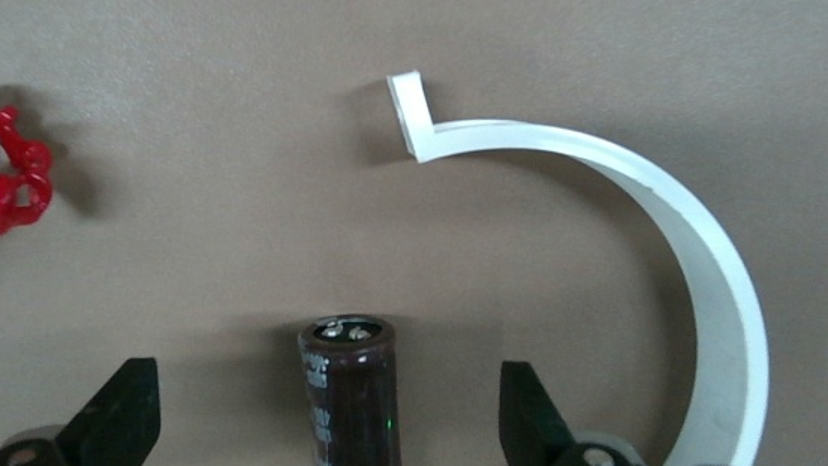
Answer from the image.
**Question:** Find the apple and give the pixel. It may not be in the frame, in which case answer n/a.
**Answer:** n/a

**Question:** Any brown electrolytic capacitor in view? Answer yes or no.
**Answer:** yes

